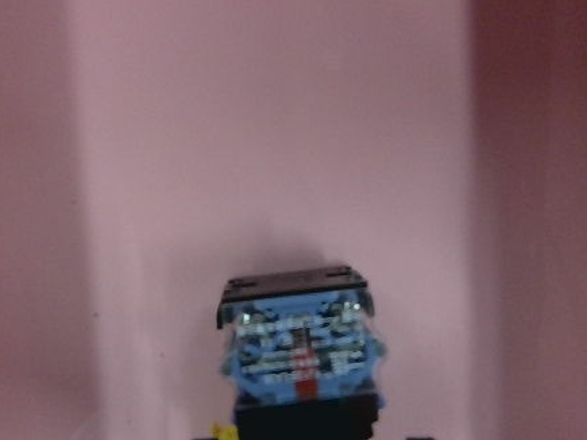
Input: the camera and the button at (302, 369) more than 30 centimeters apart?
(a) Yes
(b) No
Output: (b) No
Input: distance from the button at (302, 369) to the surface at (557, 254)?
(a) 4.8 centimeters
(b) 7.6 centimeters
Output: (b) 7.6 centimeters
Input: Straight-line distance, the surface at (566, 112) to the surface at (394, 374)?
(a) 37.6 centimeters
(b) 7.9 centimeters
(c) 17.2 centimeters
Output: (b) 7.9 centimeters
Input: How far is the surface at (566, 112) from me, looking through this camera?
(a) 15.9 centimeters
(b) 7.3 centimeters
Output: (a) 15.9 centimeters
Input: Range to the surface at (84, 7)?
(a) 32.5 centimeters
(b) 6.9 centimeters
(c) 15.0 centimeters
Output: (c) 15.0 centimeters
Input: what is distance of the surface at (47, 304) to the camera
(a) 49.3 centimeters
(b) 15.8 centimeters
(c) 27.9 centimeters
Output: (b) 15.8 centimeters
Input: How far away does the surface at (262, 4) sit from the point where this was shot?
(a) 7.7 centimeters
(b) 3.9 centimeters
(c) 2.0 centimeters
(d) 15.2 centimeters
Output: (d) 15.2 centimeters
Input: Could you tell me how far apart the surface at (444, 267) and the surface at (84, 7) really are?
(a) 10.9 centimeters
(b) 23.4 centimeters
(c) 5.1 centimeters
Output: (a) 10.9 centimeters
